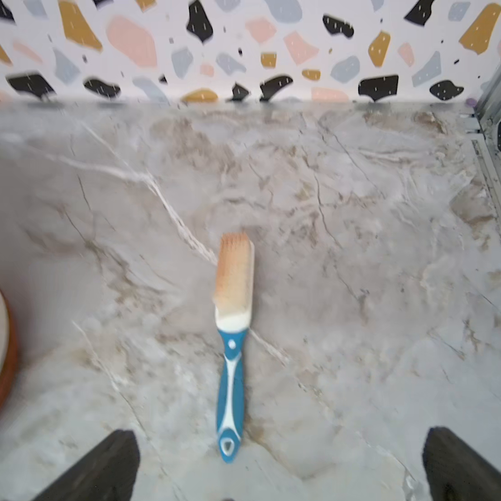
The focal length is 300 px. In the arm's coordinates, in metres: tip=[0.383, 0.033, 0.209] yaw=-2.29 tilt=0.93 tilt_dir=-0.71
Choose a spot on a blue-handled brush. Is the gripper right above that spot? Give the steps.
Blue-handled brush: pixel (232, 297)
Spot straight below the gripper: (287, 438)
Offset right in the image: about -0.050 m
Offset up in the image: about 0.108 m
Image right, in the arm's axes = (cos(yaw), sin(yaw)) = (cos(-2.29), sin(-2.29)) = (-0.659, -0.752)
Image up, in the arm's axes = (-sin(yaw), cos(yaw)) = (0.752, -0.659)
Move = offset right * image right + offset up * image up = -0.050 * (-0.659, -0.752) + 0.108 * (0.752, -0.659) = (0.114, -0.034) m
Target = tip + move = (0.383, 0.033) + (0.114, -0.034) = (0.497, -0.001) m
Distance to move = sqrt(0.114^2 + (-0.034)^2) = 0.119 m
Lined up (within 0.02 m)? 0.119 >= 0.02, so no
